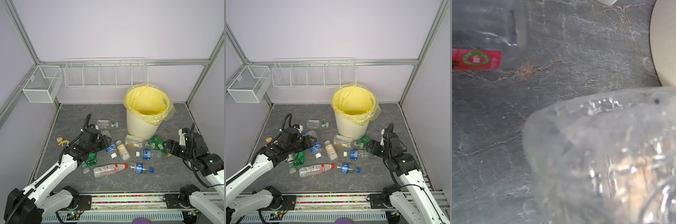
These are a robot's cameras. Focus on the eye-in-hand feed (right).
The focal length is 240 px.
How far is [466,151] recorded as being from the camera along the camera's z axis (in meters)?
0.234

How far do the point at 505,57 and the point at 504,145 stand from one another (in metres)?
0.080

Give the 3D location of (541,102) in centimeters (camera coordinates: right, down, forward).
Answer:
(-1.9, -0.9, 25.9)

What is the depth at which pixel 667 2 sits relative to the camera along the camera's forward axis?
0.968 ft

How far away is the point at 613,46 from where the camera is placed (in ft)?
0.977

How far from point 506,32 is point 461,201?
0.437 ft

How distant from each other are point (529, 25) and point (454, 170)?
142 mm

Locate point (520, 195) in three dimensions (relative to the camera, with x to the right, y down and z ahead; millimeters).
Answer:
(-37, 72, 242)

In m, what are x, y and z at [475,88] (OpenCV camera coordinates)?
(-0.071, -0.019, 0.242)

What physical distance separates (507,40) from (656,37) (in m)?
0.200

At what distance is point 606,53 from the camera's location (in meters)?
0.294

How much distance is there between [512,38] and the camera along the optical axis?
0.196 meters

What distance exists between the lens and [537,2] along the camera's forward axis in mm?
271

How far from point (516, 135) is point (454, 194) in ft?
0.207

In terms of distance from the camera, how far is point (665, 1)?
29.9 cm

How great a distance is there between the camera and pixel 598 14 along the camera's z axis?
29.5 cm

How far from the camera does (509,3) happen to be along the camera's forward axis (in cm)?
19.4

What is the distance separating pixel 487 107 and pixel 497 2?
0.289 ft
